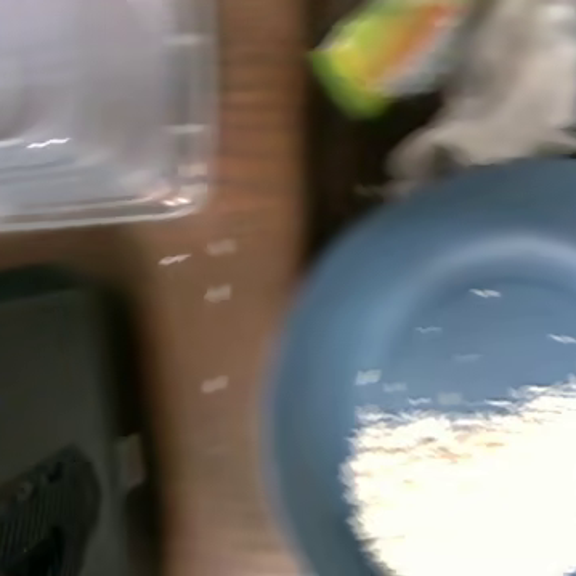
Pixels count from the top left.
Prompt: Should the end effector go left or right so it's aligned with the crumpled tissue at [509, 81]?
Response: Pretty sure it's right.

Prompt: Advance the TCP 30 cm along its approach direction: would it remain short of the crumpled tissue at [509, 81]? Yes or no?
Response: No.

